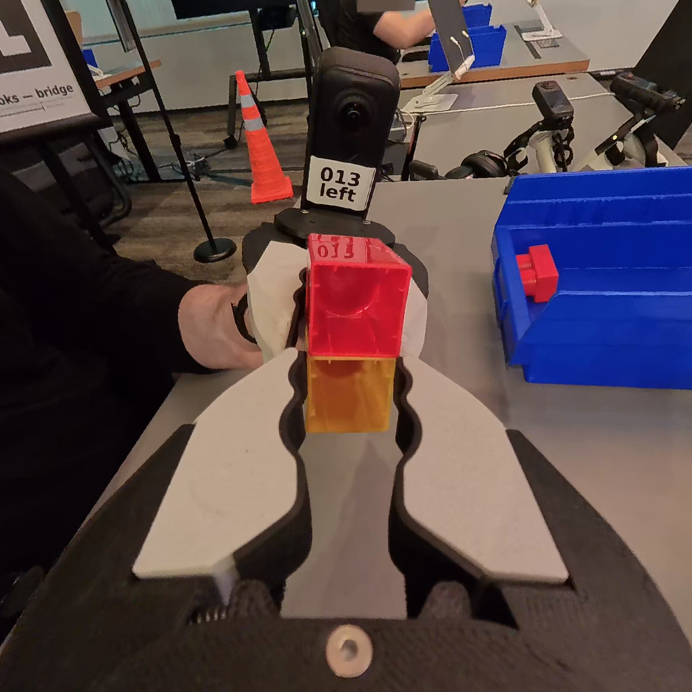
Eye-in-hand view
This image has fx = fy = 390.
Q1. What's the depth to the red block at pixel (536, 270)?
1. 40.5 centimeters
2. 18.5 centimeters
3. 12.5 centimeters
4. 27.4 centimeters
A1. 1.

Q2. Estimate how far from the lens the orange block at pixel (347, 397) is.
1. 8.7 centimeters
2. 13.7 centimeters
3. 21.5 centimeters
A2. 2.

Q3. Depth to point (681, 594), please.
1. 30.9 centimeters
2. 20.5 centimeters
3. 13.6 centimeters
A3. 2.

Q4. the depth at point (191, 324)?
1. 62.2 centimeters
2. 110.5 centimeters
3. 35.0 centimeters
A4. 3.

